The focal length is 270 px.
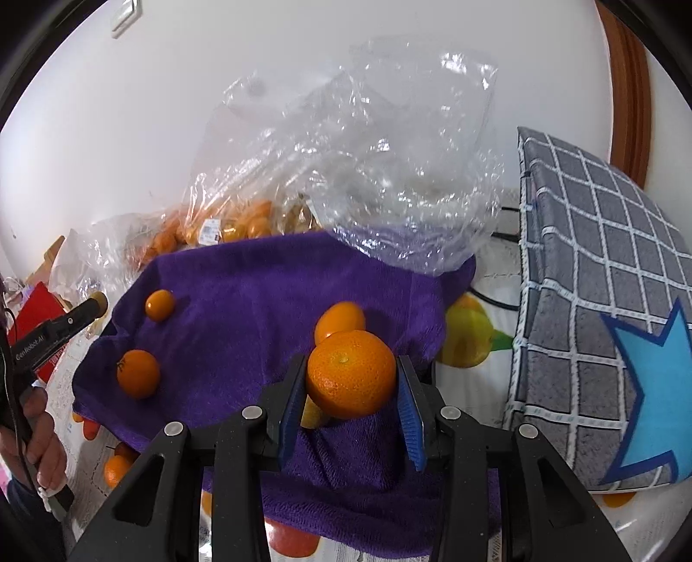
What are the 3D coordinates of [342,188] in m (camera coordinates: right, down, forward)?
(-0.008, -0.098, 0.232)

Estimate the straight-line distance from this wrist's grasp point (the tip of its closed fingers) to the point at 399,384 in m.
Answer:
0.031

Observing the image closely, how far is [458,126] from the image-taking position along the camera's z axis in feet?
0.486

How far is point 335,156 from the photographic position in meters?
0.240

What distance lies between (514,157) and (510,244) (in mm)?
200

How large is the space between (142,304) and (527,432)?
0.359 m

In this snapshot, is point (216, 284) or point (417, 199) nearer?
point (417, 199)

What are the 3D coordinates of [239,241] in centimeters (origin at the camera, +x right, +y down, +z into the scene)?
(-11.2, -5.3, 24.7)

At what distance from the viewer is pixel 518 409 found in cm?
10.7

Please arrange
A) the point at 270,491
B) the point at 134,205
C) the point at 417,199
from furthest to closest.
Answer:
the point at 134,205 > the point at 417,199 > the point at 270,491

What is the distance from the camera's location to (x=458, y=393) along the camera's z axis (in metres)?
0.142

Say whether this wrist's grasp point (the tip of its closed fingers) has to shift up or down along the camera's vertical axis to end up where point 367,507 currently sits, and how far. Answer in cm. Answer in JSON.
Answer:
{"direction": "down", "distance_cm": 5.2}

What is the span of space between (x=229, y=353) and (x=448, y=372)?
0.160 meters

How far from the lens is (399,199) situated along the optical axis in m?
0.214

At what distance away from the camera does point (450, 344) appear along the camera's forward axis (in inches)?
6.60

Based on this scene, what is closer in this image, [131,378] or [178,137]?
[131,378]

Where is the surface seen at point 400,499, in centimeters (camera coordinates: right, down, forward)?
(2.0, 8.3, 8.3)

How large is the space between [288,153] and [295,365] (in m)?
0.280

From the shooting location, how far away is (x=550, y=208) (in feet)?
0.501

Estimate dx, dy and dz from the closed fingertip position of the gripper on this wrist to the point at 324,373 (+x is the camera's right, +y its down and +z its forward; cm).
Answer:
(-1.2, -0.5, -2.8)

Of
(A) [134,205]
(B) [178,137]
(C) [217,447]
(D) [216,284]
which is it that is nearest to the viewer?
(C) [217,447]

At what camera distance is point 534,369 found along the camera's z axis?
0.384 feet

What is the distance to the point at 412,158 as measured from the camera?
0.650ft

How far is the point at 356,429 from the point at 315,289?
0.123m

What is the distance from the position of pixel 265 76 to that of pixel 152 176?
0.304 metres

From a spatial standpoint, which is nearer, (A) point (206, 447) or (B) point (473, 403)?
(A) point (206, 447)

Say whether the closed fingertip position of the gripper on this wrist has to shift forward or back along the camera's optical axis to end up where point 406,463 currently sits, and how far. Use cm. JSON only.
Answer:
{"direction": "back", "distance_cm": 1.9}
